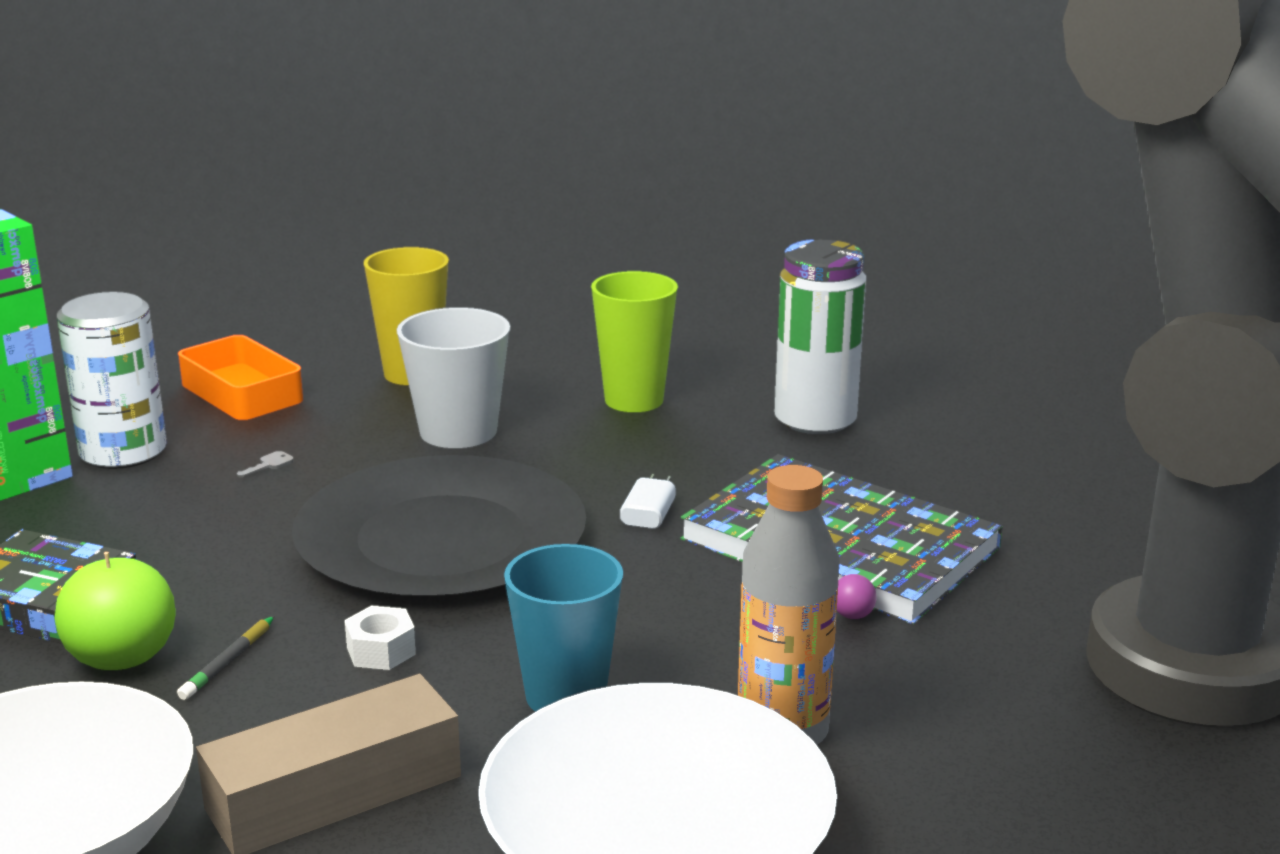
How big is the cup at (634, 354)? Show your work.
Actual size ≈ 11.6 cm
Edges: (634, 272), (634, 411)
Apparent size = 411 - 272 = 139 px
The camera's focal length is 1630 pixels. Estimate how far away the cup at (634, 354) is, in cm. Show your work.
Depth = focal length * actual size / apparent size = 1630 * 11.6 / 139 = 136.0 cm
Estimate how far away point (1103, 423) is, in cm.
132.9
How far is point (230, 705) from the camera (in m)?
0.967
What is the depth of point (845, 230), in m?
1.775
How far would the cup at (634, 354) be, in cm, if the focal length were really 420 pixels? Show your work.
Depth = focal length * actual size / apparent size = 420 * 11.6 / 139 = 35.1 cm
